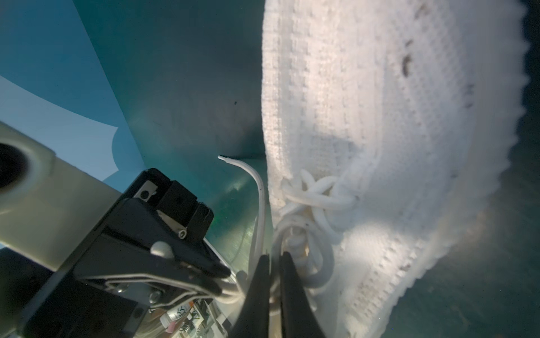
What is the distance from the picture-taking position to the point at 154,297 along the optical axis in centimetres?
11.4

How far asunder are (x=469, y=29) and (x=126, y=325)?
209 mm

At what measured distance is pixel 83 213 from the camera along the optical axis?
0.115m

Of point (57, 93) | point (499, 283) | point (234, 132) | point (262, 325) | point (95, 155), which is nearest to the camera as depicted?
point (262, 325)

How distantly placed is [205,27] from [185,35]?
35 mm

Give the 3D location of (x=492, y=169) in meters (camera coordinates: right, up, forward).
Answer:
(0.071, -0.005, 0.061)

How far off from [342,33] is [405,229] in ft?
0.232

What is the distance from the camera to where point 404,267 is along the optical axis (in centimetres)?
8.1

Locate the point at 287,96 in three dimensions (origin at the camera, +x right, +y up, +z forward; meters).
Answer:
(0.006, 0.023, 0.079)

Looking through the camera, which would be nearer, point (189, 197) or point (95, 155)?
point (189, 197)

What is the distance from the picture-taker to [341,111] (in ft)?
0.241

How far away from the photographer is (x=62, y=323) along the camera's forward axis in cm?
9.7

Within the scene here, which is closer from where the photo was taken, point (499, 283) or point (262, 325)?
point (262, 325)

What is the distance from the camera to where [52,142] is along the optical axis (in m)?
0.447

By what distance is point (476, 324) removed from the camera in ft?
0.334

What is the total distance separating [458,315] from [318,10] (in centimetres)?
16.2

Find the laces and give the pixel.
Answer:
[315, 198]

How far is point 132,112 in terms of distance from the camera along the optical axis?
41.7 cm
